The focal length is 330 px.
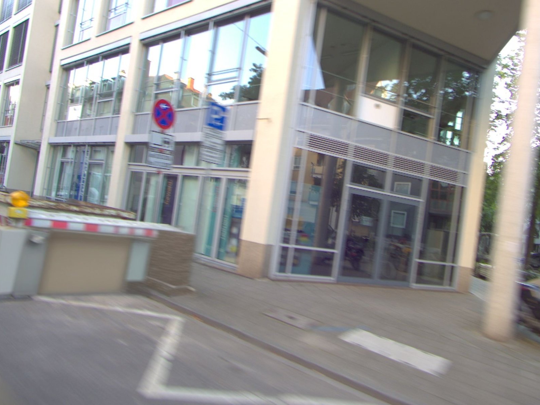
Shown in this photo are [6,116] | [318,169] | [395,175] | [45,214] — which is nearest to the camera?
[45,214]

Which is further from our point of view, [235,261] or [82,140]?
[82,140]

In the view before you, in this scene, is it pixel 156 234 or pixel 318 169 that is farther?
pixel 318 169

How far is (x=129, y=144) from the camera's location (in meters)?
11.5

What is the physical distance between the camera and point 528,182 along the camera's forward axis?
17.3ft

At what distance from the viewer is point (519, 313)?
5777 mm

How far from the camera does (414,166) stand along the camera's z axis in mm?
8927

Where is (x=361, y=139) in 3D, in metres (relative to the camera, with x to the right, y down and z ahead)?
(2.31, -1.52, 8.39)

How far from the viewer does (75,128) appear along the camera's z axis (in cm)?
1418

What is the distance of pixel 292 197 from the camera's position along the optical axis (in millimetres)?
7962

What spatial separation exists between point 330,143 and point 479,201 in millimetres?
5103

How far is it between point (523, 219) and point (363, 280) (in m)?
3.97

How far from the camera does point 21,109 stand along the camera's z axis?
18014 mm

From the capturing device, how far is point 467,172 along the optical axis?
9.51 metres

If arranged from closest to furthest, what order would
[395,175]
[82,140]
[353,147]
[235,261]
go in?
[353,147] < [235,261] < [395,175] < [82,140]

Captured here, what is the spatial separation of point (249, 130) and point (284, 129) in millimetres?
946

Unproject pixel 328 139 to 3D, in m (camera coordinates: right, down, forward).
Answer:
(1.44, -1.46, 8.08)

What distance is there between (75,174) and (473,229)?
14755mm

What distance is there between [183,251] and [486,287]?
1022 centimetres

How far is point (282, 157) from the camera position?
24.8 feet

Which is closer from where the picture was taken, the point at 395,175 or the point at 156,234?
the point at 156,234

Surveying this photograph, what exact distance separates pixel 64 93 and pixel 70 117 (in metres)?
1.81

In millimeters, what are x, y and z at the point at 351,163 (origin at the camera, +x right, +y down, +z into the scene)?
(2040, -924, 8235)
